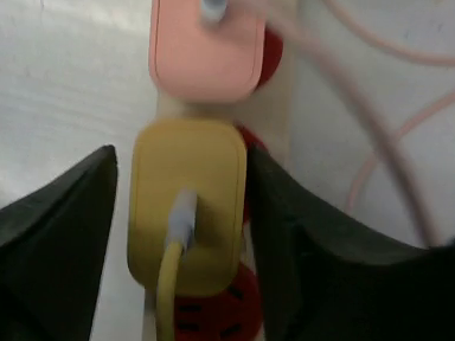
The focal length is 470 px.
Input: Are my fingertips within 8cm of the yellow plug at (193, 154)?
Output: Yes.
